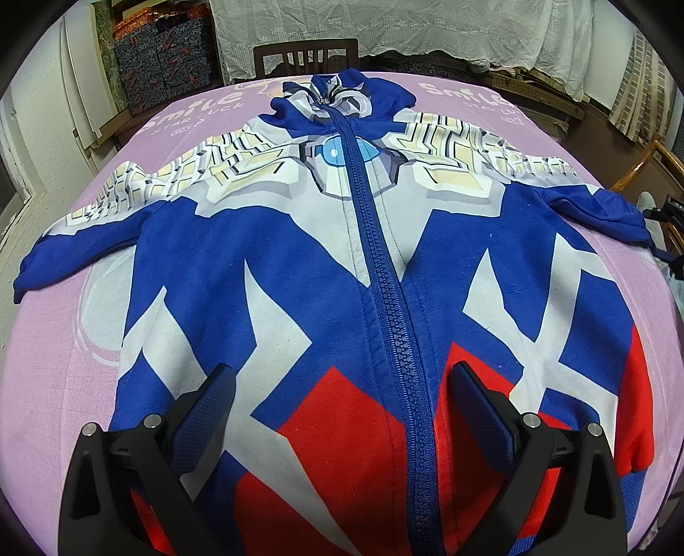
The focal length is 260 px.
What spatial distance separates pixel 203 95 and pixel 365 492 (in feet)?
2.336

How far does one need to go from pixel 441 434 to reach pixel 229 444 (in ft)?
0.289

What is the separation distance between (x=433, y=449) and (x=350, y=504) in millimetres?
39

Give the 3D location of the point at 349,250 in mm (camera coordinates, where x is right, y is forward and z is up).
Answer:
(4, 150, 23)

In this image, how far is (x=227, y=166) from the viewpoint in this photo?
20.2 cm

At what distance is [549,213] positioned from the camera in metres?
0.168

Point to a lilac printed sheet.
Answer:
(51, 385)

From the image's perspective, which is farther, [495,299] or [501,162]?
[501,162]

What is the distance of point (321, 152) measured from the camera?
0.655 ft

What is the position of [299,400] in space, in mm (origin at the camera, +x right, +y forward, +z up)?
(-18, 102, -46)

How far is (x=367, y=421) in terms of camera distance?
0.305ft

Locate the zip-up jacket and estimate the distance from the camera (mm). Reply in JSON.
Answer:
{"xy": [299, 265], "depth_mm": 143}

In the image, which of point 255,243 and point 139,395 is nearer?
point 139,395

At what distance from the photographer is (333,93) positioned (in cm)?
30.8

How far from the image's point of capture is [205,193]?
0.566 feet

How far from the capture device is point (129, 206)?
7.35 inches

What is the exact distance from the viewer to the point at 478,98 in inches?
16.43

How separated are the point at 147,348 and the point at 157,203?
0.130m

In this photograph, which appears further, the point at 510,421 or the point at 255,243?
the point at 255,243
